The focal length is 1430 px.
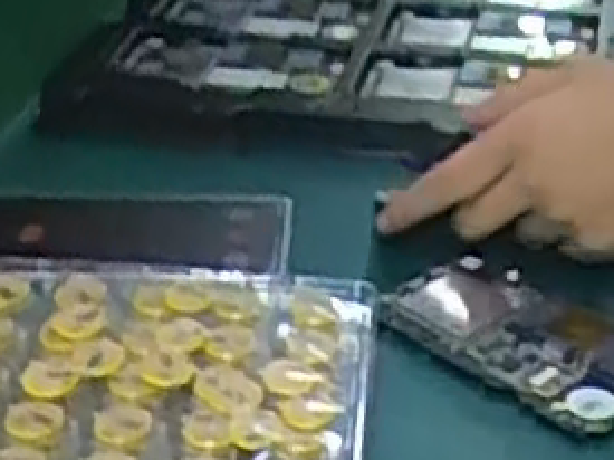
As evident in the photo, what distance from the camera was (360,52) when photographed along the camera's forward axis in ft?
2.67

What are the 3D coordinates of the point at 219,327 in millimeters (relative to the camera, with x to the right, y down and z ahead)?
(-33, 37, 552)

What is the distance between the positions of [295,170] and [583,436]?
0.25 m

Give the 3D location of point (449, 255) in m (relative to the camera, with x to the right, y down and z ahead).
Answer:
(0.065, 0.012, 0.650)

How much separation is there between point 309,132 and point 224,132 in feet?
0.15

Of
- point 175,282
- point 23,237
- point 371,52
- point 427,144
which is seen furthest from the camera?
point 371,52

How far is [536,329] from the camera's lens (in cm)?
58.9

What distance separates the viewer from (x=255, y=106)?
2.469 ft

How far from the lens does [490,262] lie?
62.9cm

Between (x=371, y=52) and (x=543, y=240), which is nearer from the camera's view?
(x=543, y=240)

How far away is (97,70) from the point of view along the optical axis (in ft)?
2.49

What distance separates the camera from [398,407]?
0.55m

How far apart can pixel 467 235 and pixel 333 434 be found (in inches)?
6.87

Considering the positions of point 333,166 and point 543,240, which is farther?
point 333,166

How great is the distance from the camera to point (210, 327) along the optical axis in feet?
1.82

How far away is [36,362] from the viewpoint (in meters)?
0.53

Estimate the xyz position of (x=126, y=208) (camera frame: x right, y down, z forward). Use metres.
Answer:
(-0.085, -0.010, 0.681)

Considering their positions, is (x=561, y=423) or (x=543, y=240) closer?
(x=561, y=423)

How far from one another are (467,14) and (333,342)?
0.39 meters

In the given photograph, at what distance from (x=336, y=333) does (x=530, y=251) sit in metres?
0.12

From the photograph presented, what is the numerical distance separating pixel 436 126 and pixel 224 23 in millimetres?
201

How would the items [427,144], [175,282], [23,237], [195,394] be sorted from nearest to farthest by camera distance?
[195,394], [175,282], [23,237], [427,144]

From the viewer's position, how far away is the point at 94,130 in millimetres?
758
